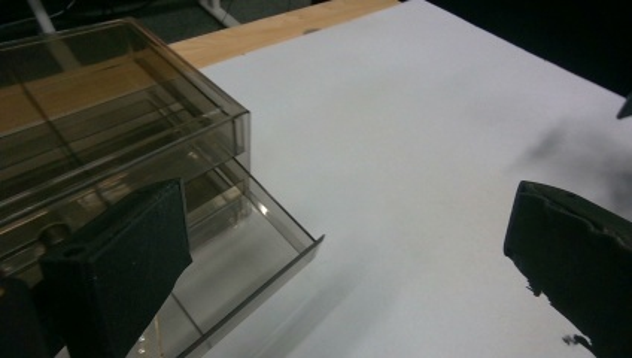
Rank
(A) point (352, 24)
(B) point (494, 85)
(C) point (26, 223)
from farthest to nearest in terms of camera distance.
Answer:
(A) point (352, 24) > (B) point (494, 85) > (C) point (26, 223)

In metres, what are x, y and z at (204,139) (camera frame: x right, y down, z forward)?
(-0.058, -0.021, 0.172)

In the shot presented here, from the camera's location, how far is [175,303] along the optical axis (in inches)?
8.17

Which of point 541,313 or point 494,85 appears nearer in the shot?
point 541,313

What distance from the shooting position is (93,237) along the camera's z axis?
0.06m

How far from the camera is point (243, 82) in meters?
0.37

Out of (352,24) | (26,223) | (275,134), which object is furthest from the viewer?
(352,24)

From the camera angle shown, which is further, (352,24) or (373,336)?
(352,24)

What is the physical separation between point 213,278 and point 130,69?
163mm

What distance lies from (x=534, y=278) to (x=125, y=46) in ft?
0.87

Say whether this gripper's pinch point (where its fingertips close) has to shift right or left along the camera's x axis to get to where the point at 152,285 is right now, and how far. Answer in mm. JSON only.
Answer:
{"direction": "left", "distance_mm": 47}

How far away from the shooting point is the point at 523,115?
40.9 cm

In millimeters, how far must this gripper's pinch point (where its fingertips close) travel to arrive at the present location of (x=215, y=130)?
94

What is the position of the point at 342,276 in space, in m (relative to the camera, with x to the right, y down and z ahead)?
(0.020, 0.072, 0.237)

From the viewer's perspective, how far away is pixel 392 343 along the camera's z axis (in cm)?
21.2

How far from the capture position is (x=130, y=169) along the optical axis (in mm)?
151

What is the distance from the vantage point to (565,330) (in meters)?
0.24

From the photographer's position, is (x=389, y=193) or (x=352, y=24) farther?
(x=352, y=24)

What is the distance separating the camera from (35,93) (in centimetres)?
20.1

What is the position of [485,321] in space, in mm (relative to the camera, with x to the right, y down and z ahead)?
(123, 103, 231)

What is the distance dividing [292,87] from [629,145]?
425 millimetres

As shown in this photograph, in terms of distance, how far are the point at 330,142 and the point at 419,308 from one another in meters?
0.17

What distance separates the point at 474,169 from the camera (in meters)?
0.33

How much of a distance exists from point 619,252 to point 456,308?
0.20 m

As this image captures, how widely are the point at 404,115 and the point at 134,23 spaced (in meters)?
0.28

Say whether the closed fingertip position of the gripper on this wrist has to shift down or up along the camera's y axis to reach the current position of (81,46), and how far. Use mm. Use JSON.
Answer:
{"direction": "up", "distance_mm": 92}

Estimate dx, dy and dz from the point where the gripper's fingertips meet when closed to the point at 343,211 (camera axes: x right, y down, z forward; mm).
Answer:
(14, 21, 162)
